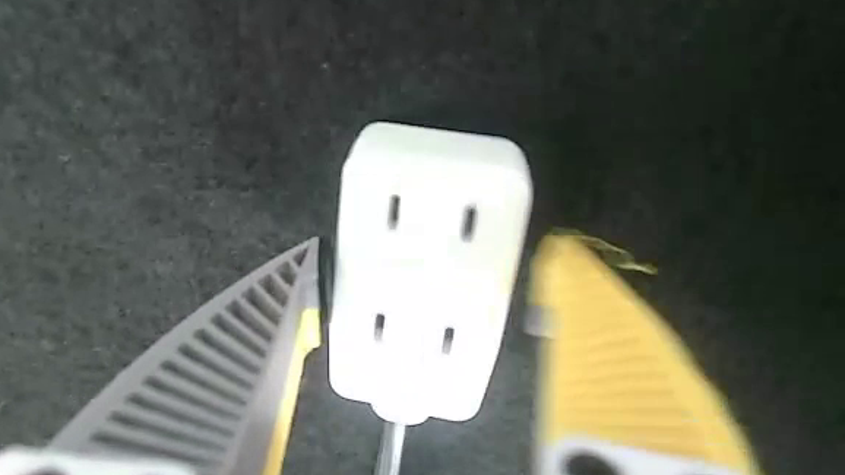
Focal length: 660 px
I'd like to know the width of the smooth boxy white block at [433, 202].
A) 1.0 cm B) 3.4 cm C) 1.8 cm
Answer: B) 3.4 cm
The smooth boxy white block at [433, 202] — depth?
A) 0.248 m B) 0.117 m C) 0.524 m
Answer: B) 0.117 m
